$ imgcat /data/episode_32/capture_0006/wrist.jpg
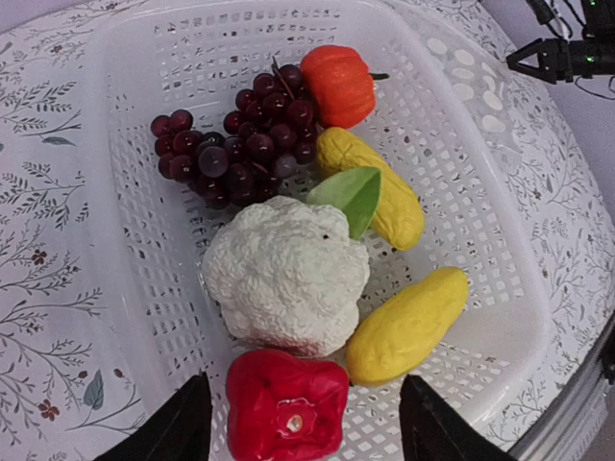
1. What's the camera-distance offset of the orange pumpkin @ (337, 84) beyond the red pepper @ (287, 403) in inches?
3.7 inches more distance.
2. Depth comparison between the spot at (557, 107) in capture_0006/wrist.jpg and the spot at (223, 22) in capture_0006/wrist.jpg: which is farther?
I'd go with the spot at (557, 107) in capture_0006/wrist.jpg.
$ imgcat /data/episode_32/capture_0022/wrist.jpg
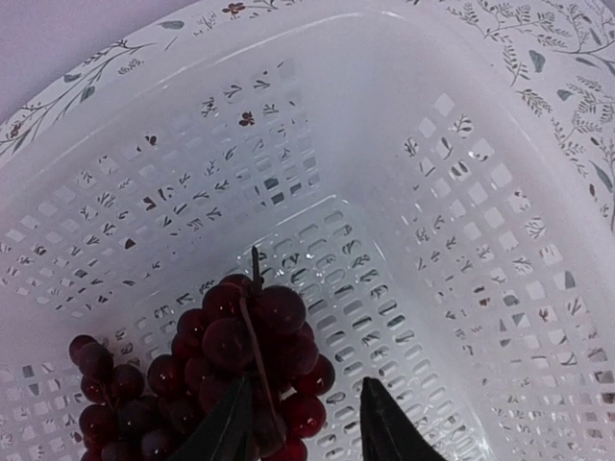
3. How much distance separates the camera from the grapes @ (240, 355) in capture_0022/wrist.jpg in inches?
4.1 inches or so.
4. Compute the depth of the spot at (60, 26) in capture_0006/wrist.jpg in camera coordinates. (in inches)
10.9 inches, roughly.
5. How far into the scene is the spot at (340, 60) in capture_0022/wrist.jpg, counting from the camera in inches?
Somewhere near 4.3 inches.
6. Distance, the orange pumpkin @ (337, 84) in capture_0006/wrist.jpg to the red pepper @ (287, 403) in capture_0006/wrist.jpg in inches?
About 8.9 inches.
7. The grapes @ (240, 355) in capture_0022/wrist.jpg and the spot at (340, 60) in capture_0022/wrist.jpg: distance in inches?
Straight line: 4.3 inches.
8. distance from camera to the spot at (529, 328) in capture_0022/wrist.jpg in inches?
Around 4.0 inches.
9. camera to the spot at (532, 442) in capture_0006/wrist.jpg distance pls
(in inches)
I'd say 10.7 inches.
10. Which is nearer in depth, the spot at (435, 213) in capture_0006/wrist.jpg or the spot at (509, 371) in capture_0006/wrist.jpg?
Should be the spot at (509, 371) in capture_0006/wrist.jpg.
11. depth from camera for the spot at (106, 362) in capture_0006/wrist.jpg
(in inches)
Its depth is about 8.1 inches.
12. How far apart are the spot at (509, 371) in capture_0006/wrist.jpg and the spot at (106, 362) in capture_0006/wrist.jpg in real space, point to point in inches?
11.5 inches
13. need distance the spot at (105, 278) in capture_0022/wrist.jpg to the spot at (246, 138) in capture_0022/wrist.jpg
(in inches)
The distance is about 4.0 inches.
